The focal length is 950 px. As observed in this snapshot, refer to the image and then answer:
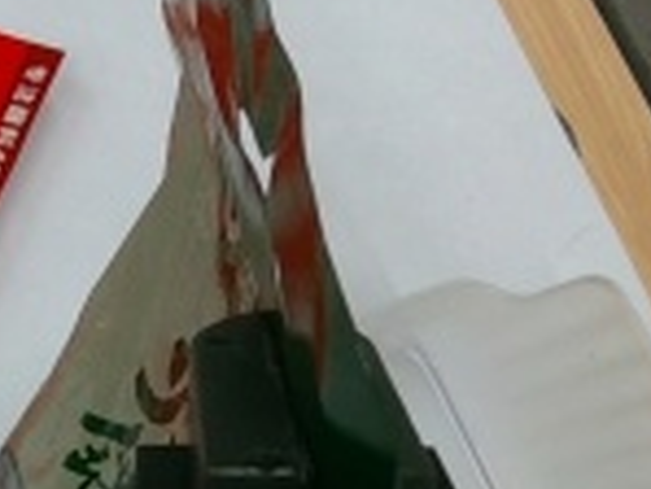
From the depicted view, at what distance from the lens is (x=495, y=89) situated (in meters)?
0.457

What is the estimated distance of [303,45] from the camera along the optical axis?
0.413 m

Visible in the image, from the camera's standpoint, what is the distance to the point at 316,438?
85 mm

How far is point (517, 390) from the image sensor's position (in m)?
0.358

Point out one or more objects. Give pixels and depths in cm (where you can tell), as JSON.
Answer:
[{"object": "tray", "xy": [600, 443], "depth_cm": 34.0}, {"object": "sauce packet", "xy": [229, 220]}]

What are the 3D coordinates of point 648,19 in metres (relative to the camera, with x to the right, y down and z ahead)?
(0.484, -0.338, 1.567)

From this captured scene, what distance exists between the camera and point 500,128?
449mm

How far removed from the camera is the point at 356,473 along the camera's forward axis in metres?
0.082

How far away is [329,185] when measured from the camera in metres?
0.393

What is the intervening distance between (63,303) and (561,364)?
0.570ft

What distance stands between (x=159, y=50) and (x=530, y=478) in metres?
0.220

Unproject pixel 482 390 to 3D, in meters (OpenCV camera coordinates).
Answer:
(0.059, 0.056, 0.371)

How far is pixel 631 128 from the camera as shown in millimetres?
523

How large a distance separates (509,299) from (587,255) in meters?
0.119
